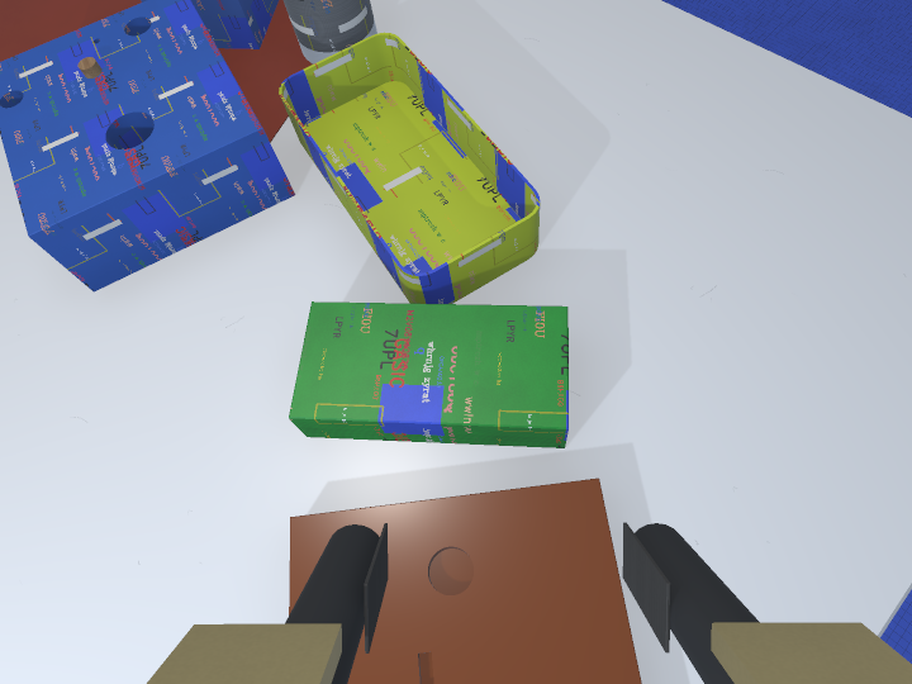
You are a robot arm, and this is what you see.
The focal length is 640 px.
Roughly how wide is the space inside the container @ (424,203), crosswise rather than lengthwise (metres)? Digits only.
0.092
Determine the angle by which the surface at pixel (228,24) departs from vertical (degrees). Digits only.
0
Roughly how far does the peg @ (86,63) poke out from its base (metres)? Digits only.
0.008
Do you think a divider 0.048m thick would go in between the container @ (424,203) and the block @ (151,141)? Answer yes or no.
no
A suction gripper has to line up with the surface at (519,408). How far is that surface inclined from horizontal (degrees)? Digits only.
0
